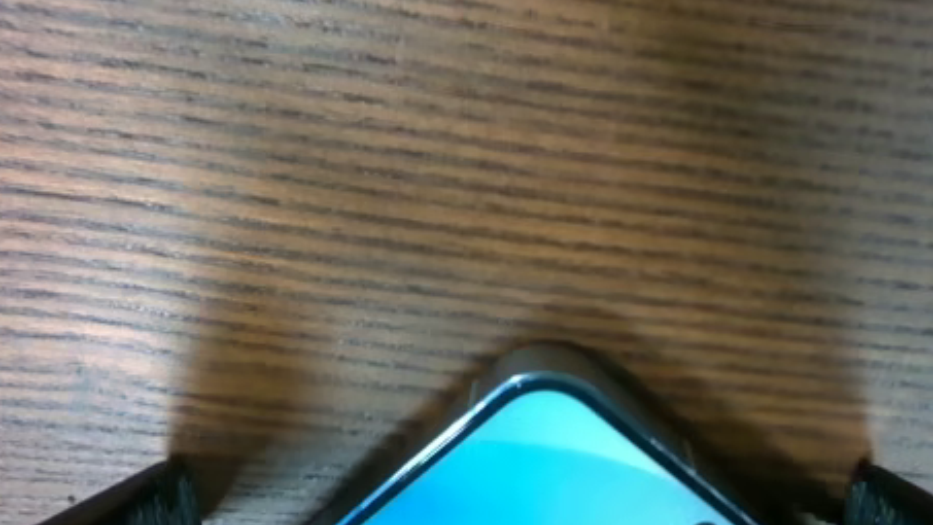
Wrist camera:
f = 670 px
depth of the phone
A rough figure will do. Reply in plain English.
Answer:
I'd estimate 9 cm.
